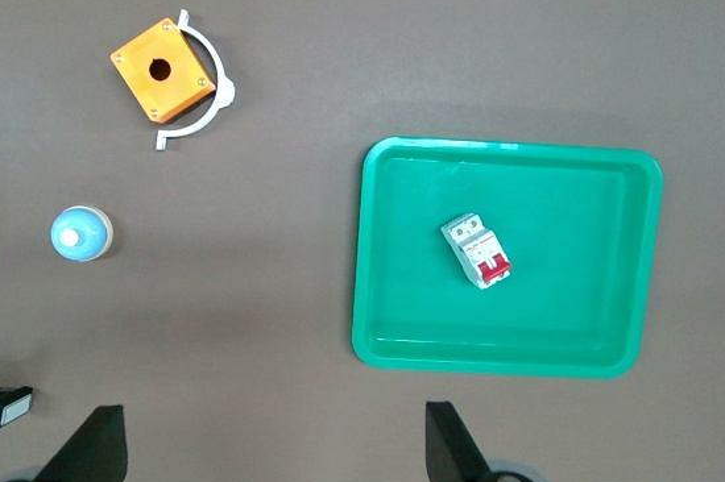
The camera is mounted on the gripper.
For alignment with the green tray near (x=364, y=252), the direction of travel is right.
Depth-wise, along the approach, the green tray lies in front of the fingers by 15.9 inches.
